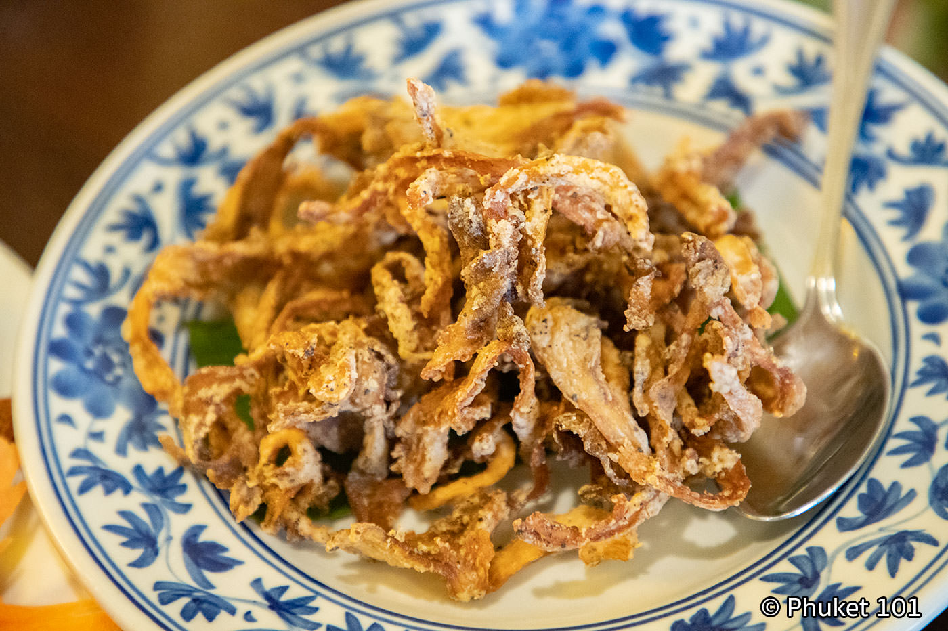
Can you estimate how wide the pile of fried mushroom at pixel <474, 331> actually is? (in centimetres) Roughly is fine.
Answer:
About 17 centimetres.
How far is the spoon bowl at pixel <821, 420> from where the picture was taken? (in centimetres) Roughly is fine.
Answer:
About 26 centimetres.
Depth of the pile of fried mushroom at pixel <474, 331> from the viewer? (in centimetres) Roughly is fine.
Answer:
About 24 centimetres.
